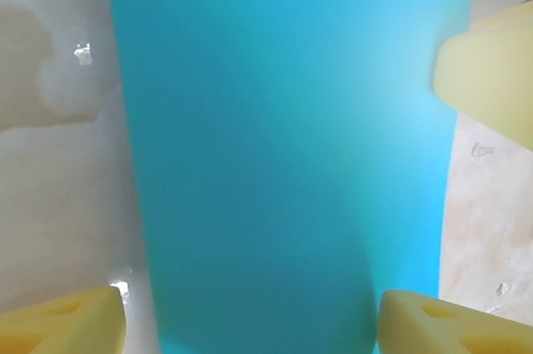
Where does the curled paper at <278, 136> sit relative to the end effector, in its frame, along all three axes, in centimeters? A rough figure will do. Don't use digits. right one centimetre, up three centimetres, forward two centimetres
